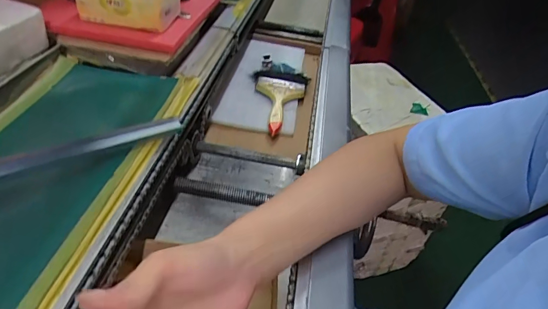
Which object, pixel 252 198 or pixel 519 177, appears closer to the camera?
pixel 519 177

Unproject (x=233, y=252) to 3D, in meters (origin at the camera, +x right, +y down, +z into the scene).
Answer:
(-0.029, 0.068, 0.275)

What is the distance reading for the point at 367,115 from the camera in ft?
3.518

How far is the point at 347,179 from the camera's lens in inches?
13.70

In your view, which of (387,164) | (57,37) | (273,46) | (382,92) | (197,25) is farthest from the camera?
(382,92)

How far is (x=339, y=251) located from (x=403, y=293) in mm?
765

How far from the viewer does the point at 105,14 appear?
1.978 ft

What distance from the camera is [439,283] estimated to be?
3.301ft

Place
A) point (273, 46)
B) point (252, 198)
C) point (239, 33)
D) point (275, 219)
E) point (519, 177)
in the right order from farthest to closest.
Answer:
point (273, 46) → point (239, 33) → point (252, 198) → point (275, 219) → point (519, 177)

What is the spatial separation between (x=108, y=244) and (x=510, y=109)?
34.1cm

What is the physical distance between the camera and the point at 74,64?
1.784ft

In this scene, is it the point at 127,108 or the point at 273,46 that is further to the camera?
the point at 273,46

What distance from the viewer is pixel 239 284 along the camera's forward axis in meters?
0.277

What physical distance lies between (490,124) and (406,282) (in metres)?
0.867

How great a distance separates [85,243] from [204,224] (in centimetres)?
19.1

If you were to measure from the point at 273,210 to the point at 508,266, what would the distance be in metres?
0.165

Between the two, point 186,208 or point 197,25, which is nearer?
point 186,208

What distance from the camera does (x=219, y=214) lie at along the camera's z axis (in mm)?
523

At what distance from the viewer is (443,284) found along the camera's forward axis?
997 mm

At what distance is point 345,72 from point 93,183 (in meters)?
0.438

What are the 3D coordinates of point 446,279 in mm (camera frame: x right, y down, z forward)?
(440, 319, 1009)

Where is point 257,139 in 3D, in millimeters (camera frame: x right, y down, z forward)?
(-29, -25, 674)

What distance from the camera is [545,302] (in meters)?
0.206
